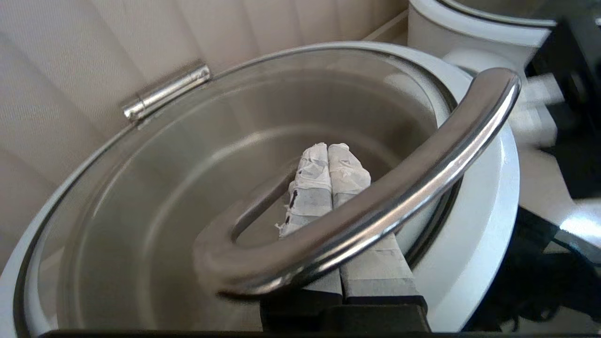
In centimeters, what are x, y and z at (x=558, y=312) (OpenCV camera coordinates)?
(21.8, 11.7, 25.6)

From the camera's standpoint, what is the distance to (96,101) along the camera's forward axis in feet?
1.12

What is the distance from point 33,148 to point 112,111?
0.283 ft

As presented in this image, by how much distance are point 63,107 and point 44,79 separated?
32mm

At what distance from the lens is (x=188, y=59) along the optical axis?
38.6 cm

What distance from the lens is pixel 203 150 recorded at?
0.35 m

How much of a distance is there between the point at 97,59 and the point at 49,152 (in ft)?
0.38

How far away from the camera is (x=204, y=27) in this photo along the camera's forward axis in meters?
0.38

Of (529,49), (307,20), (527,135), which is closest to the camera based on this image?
(527,135)

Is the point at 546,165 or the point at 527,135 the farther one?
the point at 546,165

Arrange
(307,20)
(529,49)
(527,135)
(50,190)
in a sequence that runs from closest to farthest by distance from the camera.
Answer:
(527,135) → (529,49) → (50,190) → (307,20)

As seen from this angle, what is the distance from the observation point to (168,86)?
354 mm

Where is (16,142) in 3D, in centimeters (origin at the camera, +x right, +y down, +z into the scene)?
(-29.3, -3.3, 31.1)

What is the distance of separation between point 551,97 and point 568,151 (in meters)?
0.04

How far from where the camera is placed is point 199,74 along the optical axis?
369 millimetres

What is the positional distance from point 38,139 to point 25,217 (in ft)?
0.32

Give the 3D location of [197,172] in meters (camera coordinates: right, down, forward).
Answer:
(-0.119, -0.002, 0.350)

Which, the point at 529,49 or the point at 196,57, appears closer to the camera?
the point at 529,49

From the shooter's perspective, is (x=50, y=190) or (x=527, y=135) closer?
(x=527, y=135)

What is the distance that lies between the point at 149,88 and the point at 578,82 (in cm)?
39.0

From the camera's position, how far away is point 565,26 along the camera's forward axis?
0.18 metres

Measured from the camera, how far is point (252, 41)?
1.390 ft

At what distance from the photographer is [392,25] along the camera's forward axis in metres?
0.56
